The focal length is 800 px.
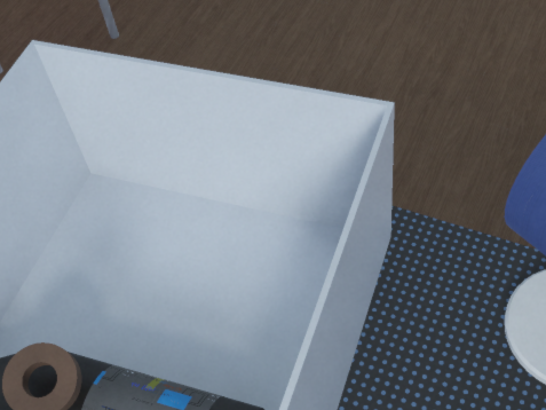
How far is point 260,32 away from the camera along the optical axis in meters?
2.522

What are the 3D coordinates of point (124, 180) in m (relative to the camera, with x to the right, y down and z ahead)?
(-0.189, -0.031, 1.020)

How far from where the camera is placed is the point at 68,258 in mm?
954

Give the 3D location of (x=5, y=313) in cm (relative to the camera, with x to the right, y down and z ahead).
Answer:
(-30.5, 12.3, 91.5)

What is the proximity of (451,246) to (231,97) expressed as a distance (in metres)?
0.307

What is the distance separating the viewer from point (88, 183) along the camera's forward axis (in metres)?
1.023

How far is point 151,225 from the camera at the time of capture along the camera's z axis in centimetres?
97.2

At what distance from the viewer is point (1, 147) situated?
2.776 feet

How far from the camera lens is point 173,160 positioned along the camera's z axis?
948 mm

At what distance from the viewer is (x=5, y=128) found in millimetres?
845

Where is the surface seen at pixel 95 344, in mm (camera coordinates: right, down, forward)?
(-194, 152, 879)

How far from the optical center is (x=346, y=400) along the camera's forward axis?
81.2cm

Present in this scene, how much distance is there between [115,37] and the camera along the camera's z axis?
2.571 metres
